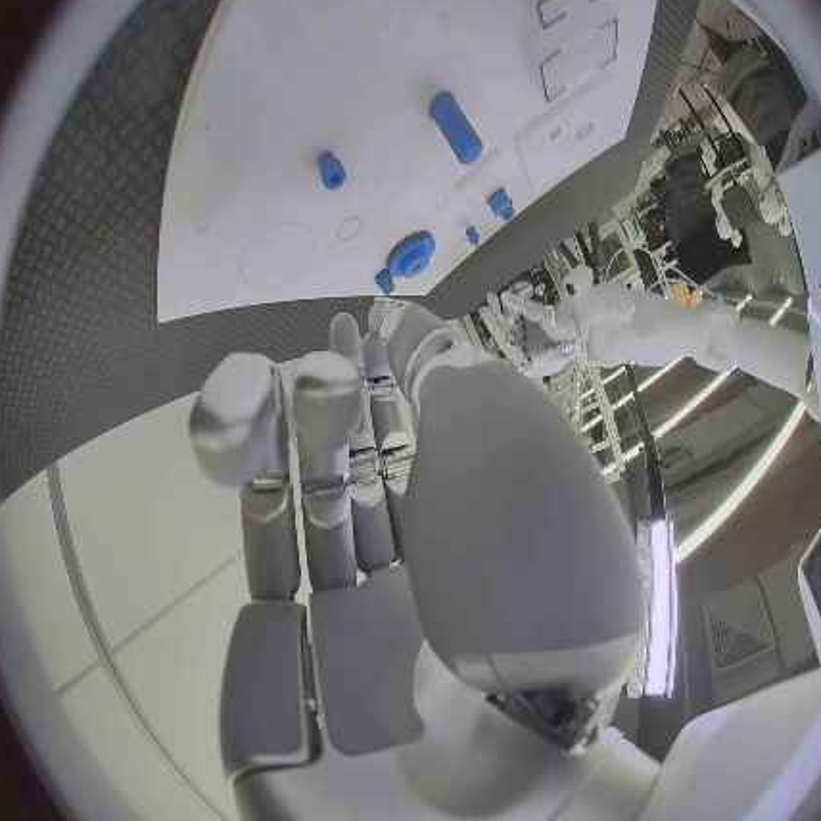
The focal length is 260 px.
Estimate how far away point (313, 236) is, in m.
0.177
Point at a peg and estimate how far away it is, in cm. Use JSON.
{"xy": [451, 123], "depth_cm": 11.3}
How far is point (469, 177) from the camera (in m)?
0.210
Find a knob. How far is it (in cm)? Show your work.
Location: (413, 256)
Edge pixels: (391, 272), (433, 239)
Size in pixels = sqrt((433 - 391)**2 + (272 - 239)**2) = 53 px
Real size ~ 5.7 cm
Distance from the camera = focal length * real size / size in pixels = 260 * 5.7 / 53 = 28.0 cm
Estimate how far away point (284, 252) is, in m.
0.171
